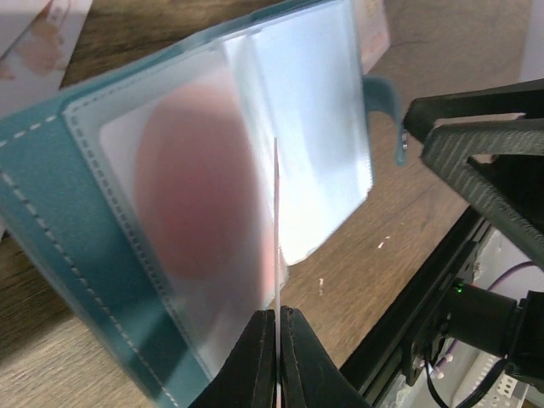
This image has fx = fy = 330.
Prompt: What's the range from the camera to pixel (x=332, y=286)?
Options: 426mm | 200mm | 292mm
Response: 200mm

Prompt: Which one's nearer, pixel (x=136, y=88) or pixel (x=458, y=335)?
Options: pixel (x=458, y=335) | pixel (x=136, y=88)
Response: pixel (x=136, y=88)

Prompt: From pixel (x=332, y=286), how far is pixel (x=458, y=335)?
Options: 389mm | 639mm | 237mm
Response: 237mm

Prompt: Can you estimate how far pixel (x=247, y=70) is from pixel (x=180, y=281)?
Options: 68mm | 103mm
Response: 68mm

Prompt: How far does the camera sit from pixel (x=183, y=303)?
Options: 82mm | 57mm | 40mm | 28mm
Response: 82mm

